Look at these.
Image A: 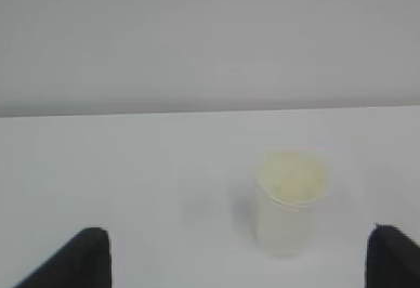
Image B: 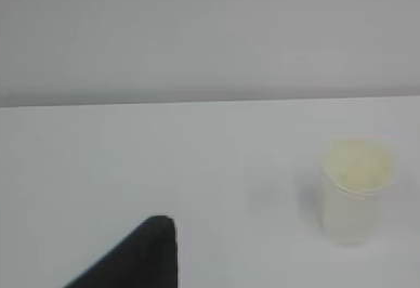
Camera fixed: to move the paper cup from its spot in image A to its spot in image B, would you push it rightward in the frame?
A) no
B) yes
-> B) yes
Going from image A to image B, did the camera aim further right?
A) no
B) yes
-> A) no
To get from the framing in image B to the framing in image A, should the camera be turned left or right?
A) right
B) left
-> A) right
